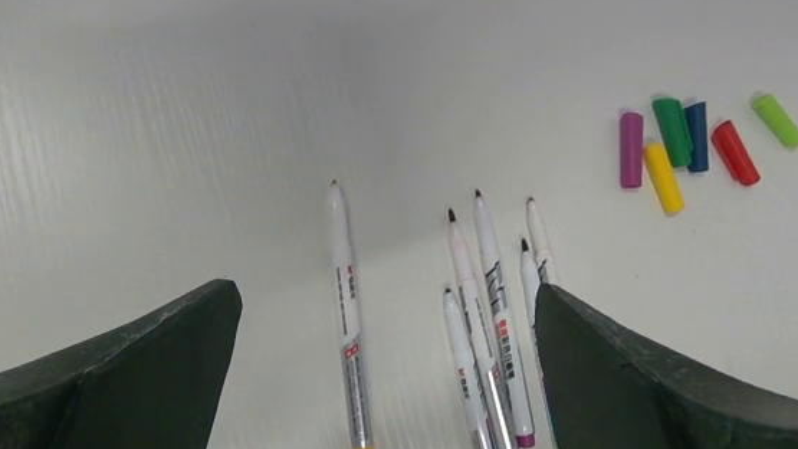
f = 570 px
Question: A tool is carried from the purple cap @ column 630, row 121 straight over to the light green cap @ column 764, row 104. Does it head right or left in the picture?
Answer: right

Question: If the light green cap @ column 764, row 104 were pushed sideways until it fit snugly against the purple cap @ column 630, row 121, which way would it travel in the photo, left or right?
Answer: left

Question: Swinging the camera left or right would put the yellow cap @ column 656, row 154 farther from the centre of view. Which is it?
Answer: left

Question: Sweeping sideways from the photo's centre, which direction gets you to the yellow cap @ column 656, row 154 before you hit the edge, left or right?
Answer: right

